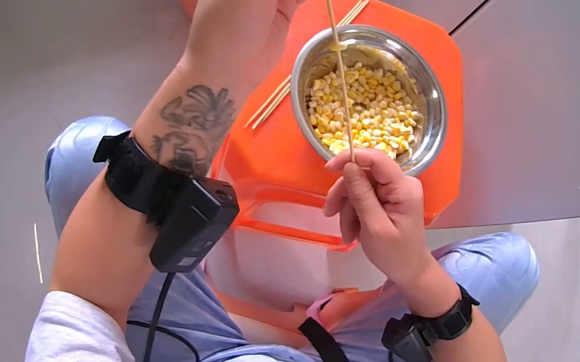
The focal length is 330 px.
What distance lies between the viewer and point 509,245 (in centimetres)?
35.5

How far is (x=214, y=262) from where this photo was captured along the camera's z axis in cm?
75.1

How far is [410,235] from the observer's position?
9.77 inches

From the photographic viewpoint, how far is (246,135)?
1.134 feet

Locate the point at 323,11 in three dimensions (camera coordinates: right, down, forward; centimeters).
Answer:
(4.2, -21.7, 38.3)

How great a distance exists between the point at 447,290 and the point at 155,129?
0.932 feet

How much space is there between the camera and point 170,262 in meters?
0.200

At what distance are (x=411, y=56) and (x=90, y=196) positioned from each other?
34.0 centimetres

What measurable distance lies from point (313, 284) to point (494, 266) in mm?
521

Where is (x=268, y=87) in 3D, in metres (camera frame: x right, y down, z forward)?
(-0.024, -0.106, 0.364)

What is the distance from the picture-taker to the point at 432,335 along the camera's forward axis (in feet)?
0.954

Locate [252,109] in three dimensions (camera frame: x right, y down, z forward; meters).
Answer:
(-0.040, -0.078, 0.353)

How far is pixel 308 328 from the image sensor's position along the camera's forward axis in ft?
1.691

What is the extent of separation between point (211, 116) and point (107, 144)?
0.071 metres

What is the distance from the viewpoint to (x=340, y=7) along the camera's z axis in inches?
15.24

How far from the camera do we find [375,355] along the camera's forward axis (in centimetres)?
39.3
